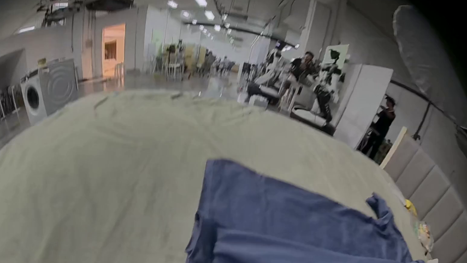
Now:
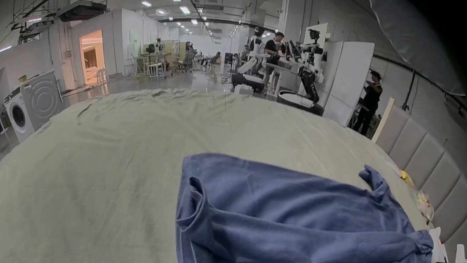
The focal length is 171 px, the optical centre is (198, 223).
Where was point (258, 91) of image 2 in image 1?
[272, 103]
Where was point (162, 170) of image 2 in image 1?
[180, 176]
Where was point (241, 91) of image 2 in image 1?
[257, 102]
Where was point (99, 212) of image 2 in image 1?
[112, 211]
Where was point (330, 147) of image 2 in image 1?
[340, 171]
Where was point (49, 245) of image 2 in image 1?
[55, 239]
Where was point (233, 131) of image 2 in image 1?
[249, 144]
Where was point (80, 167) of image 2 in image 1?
[94, 161]
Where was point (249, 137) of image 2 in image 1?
[265, 153]
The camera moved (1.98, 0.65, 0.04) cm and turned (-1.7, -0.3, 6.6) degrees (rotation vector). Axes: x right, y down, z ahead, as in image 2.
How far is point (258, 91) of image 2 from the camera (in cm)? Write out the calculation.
Same point in image 1: (272, 103)
Lens distortion: too large to triangulate
Depth: about 274.6 cm
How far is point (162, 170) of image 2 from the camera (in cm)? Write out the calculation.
Same point in image 1: (180, 176)
Lens distortion: small
With the camera's turn undone = (180, 176) rotated by (1.7, 0.3, -6.6) degrees = (175, 173)
Shift in x = 175 - 162 = 13 px
Pixels from centre = 175 - 198 = -23 px
Depth = (focal length * move right - pixels from centre * move ahead) / shift = (171 * 1.98 - (-23) * 0.04) / 13 = (338.58 - (-0.92)) / 13 = 339.5 / 13 = 26.1 cm
